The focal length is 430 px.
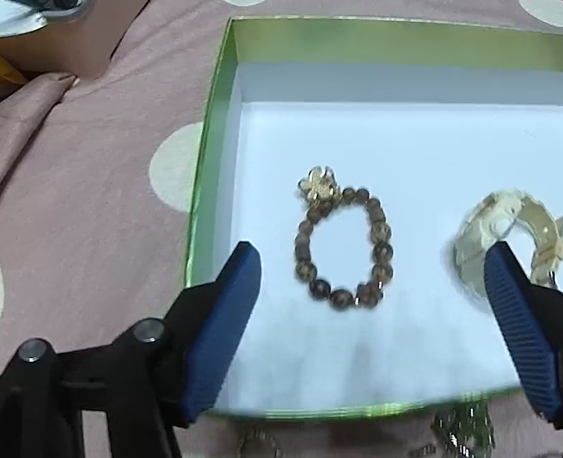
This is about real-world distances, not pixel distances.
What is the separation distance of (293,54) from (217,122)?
0.253 feet

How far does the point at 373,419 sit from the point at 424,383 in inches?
1.25

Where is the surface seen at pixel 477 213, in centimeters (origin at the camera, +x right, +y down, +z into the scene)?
(10.3, -0.6, 20.9)

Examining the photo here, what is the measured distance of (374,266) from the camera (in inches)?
8.94

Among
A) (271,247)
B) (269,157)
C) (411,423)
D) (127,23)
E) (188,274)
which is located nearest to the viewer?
(188,274)

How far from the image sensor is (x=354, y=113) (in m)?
0.277

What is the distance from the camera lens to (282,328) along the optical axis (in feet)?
0.710

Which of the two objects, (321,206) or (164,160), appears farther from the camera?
(164,160)

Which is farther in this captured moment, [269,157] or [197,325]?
[269,157]

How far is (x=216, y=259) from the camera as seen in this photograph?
201mm

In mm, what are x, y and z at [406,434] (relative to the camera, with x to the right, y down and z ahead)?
(55, 106, 189)

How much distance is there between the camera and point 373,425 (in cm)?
19.3

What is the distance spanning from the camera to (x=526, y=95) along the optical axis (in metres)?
0.265

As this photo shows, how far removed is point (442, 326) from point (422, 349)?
0.055 ft

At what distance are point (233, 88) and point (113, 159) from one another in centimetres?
9.7

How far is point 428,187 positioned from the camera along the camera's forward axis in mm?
249

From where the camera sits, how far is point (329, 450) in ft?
0.620

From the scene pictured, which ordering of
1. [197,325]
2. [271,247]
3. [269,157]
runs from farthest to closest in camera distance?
1. [269,157]
2. [271,247]
3. [197,325]

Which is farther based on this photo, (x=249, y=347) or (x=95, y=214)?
(x=95, y=214)

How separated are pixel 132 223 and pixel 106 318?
0.196 feet

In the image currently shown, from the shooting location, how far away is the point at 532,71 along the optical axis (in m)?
0.244

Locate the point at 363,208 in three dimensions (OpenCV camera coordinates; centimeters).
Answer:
(4.7, -1.2, 24.5)
